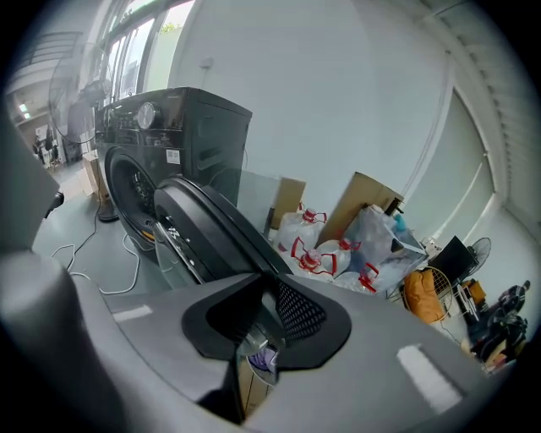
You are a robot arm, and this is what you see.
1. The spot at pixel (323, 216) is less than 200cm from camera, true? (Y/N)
Y
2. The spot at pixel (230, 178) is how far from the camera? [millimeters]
Its depth is about 605mm.
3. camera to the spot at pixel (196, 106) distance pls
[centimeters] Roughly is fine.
Approximately 21cm.
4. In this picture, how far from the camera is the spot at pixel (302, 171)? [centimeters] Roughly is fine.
The depth is 93cm.
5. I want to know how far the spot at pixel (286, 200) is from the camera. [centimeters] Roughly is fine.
The depth is 103cm.
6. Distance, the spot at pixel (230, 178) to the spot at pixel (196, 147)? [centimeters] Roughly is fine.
approx 33cm
